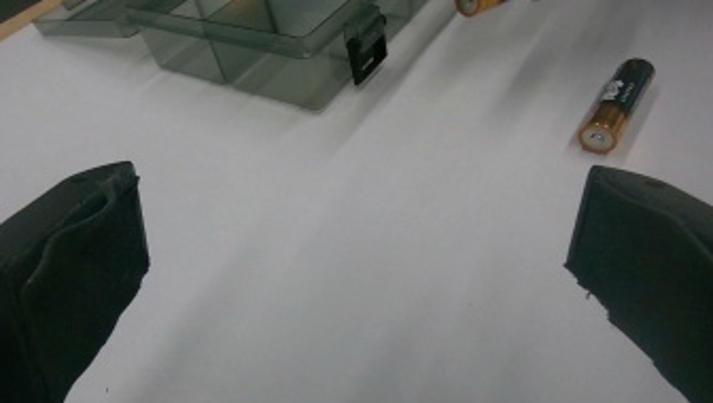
Work out how far point (77, 37) is from the camera's viewpoint. I need it in cm. Just the number.
Answer:
32.9
From where the camera sits, does point (425, 115) lie nearer than point (117, 191)? Answer yes or no.
Answer:
No.
In this photo, does point (264, 128) lie less than 9.8 cm from the point the shot was taken from? Answer yes or no.
Answer:
No.
Which is farther out, point (160, 158) or point (707, 387)?
Answer:
point (160, 158)
